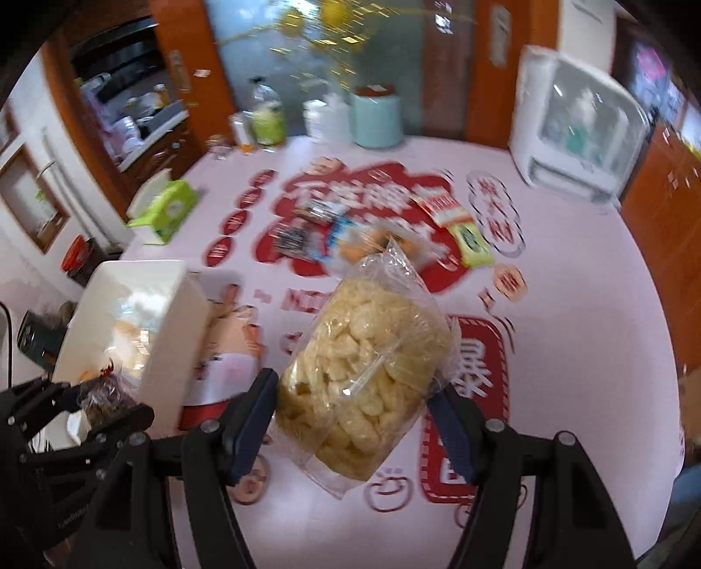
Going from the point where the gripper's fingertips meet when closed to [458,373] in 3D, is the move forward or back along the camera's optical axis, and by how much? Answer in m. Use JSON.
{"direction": "forward", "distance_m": 0.131}

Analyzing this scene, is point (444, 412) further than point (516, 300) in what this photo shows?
No

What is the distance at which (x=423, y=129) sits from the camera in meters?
0.56

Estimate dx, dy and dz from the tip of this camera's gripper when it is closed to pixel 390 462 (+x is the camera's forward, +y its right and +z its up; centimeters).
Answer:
(9.3, 3.6, -11.9)

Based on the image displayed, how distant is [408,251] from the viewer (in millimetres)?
300

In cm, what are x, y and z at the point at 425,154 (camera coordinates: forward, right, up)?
(48.7, 15.6, 30.9)

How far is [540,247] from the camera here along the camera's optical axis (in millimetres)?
338

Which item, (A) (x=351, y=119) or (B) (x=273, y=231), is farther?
(A) (x=351, y=119)

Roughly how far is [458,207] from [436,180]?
0.321ft

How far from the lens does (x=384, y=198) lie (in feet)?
1.35

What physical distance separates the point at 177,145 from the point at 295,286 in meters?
1.54

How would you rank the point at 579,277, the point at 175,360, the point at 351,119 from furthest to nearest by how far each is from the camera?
the point at 351,119
the point at 579,277
the point at 175,360

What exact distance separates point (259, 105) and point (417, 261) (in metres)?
0.52

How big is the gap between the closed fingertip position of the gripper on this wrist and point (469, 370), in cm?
18.5

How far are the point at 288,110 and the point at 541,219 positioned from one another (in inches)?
24.79

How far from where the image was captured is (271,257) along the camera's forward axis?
36.8 cm

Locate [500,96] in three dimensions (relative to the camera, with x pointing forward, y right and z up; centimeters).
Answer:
(39.7, 33.3, 45.7)

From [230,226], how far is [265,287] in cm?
16.4

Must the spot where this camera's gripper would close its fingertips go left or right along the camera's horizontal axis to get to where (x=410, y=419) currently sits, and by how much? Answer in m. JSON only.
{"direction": "right", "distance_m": 0.022}

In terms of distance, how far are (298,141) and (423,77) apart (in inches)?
13.47

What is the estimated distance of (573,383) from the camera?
0.23 m

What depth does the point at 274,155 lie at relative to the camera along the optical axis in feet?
1.78

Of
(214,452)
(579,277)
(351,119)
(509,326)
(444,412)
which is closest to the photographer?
(214,452)

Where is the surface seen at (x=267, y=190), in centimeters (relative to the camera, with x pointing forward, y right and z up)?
(46.1, -15.9, 21.1)

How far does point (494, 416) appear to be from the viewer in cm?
23.1

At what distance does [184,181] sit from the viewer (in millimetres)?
424
